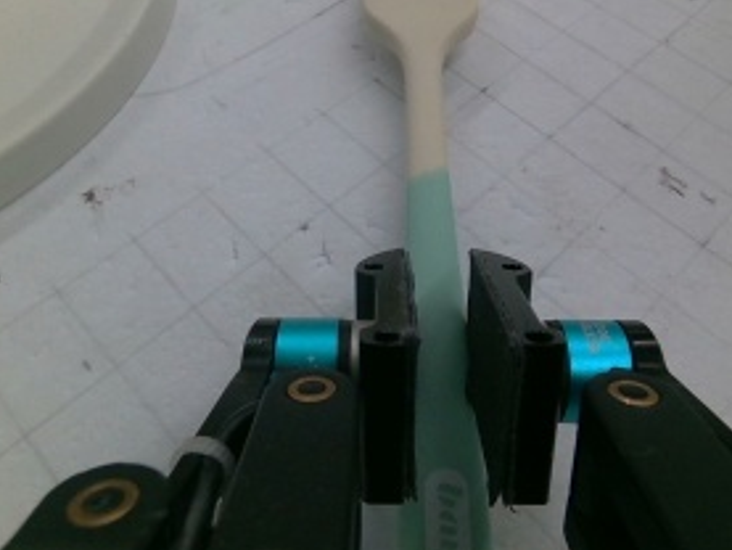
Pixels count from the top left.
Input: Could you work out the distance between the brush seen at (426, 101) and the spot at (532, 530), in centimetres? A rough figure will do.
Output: Looks like 9 centimetres.
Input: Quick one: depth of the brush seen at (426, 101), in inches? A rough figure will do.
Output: It's 5 inches away.
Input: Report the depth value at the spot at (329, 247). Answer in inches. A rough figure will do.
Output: 5 inches, roughly.
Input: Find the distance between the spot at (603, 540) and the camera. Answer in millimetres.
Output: It's about 66 millimetres away.
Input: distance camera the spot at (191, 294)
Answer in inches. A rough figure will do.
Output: Roughly 5 inches from the viewpoint.
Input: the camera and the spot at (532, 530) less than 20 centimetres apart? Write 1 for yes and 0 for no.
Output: 1
